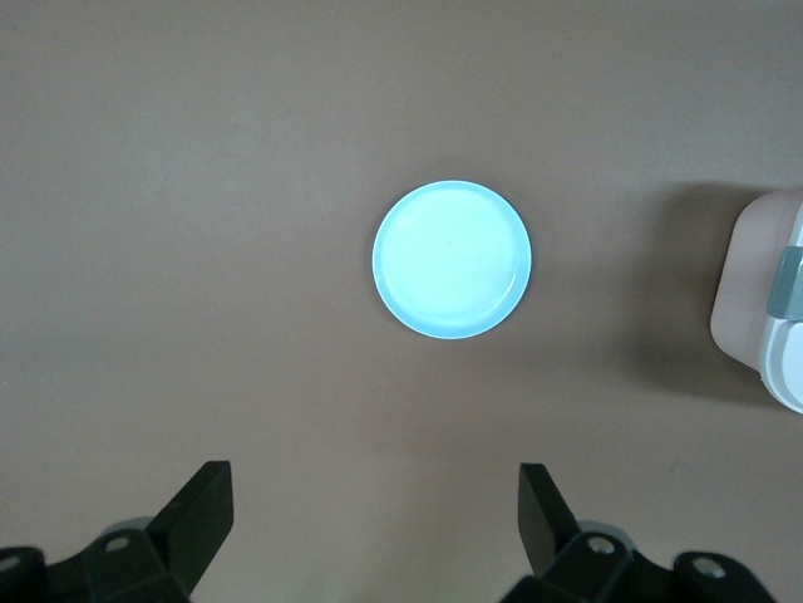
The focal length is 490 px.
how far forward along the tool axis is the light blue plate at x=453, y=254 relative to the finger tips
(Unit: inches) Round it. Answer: 17 in
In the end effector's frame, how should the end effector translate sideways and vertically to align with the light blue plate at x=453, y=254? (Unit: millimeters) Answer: 67 mm right / 88 mm up
